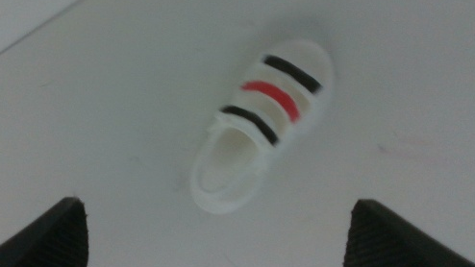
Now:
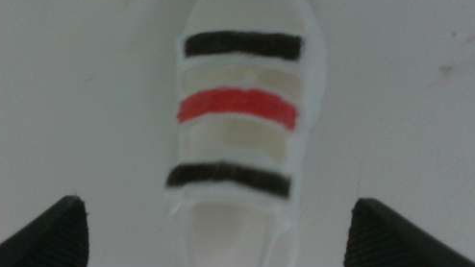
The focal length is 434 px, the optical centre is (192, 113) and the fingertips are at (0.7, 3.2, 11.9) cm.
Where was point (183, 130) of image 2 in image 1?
[239, 92]
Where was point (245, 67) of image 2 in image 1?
[287, 83]
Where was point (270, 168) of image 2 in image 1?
[274, 130]
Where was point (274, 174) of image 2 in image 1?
[274, 133]
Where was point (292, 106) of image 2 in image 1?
[299, 112]
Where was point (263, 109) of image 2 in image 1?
[285, 104]
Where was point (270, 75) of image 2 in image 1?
[297, 93]
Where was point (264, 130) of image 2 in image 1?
[279, 113]
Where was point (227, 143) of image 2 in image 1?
[259, 108]
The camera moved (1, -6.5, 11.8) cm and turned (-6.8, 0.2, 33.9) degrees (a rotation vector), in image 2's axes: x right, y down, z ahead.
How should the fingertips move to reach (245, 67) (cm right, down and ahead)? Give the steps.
Same point in image 1: (287, 83)
Lens distortion: small
Corrected for the turn = (287, 83) rotated by (6.8, -0.2, -33.9) degrees = (239, -15)
Disparity in y = -15 - 67 = -82 px
Pixels from centre = -15 - 113 = -128 px
Depth = (focal length * move down - pixels from centre * move ahead) / disparity = (434 * (-6.5) - (-128) * 11.8) / (-82) = (-2821 - (-1510.4)) / (-82) = -1310.6 / (-82) = 16.0 cm
Right of the camera = (x - centre x) * depth / focal length = (245 - 192) * 16.0 / 434 = 2.0 cm
Down from the camera = (y - centre y) * depth / focal length = (67 - 113) * 16.0 / 434 = -1.7 cm
Offset = (right, down, depth) - fingertips = (2.0, -1.7, 16.0) - (0.7, 3.2, 11.9) = (1.3, -4.9, 4.1) cm
Between the fingers? no
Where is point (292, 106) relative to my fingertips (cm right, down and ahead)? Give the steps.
Same point in image 1: (299, 112)
Lens distortion: small
Corrected for the turn = (299, 112) rotated by (6.8, -0.2, -33.9) degrees = (265, 3)
Disparity in y = 3 - 106 = -103 px
Pixels from centre = 3 - 113 = -110 px
Depth = (focal length * move down - pixels from centre * move ahead) / disparity = (434 * (-6.5) - (-110) * 11.8) / (-103) = (-2821 - (-1298)) / (-103) = -1523 / (-103) = 14.8 cm
Right of the camera = (x - centre x) * depth / focal length = (292 - 192) * 14.8 / 434 = 3.4 cm
Down from the camera = (y - centre y) * depth / focal length = (106 - 113) * 14.8 / 434 = -0.2 cm
Offset = (right, down, depth) - fingertips = (3.4, -0.2, 14.8) - (0.7, 3.2, 11.9) = (2.7, -3.4, 2.9) cm
Between the fingers? no
